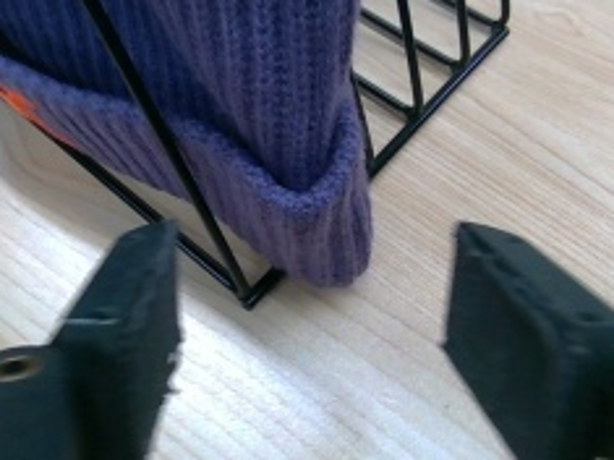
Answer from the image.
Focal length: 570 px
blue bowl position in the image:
Not in view.
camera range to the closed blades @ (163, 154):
Not in frame.
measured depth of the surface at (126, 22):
4.9 inches.
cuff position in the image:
(288, 194)
